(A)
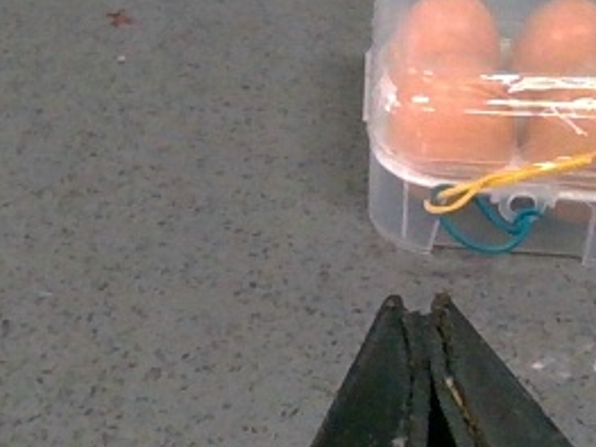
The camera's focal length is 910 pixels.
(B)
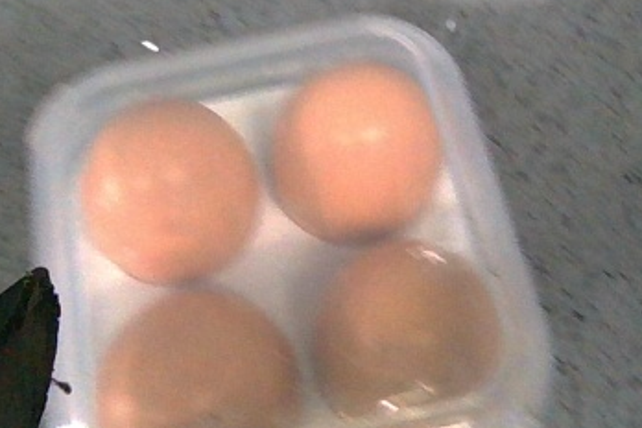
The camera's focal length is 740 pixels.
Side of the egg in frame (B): left.
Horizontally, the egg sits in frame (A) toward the right.
